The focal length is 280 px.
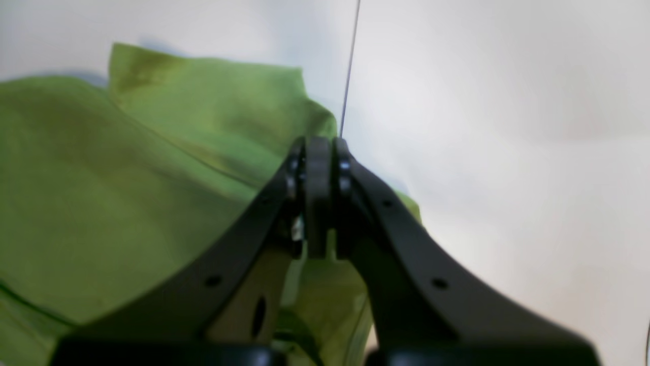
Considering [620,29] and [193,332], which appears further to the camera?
[620,29]

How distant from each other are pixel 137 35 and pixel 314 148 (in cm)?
19.5

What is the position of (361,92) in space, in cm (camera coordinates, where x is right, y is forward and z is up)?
(2.2, 17.4, 5.7)

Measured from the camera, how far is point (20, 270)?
0.584 feet

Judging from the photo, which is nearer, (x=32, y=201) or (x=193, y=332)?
(x=193, y=332)

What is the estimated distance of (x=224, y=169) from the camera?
0.16 meters

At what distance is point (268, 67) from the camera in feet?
0.59

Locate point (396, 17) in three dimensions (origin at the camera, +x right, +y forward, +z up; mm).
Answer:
(44, 172, 102)

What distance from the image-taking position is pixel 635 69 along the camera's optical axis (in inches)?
5.91

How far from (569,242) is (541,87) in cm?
8.8

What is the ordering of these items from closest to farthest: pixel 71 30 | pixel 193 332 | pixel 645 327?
pixel 193 332 → pixel 645 327 → pixel 71 30

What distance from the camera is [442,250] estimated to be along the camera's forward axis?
6.7 centimetres

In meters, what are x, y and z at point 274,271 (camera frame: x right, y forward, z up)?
(-0.015, 0.081, -0.026)

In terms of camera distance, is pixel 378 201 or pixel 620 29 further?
pixel 620 29

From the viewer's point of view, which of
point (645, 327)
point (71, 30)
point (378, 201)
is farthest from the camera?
point (71, 30)

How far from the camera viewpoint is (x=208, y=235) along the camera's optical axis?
16.3 cm

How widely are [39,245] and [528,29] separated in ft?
1.08

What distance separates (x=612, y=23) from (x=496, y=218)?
0.13m

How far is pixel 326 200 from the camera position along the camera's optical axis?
3.62 inches

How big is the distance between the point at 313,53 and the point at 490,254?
163mm

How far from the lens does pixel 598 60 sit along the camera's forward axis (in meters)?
0.15

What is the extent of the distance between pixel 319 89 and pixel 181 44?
107 millimetres

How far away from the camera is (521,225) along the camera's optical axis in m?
0.16
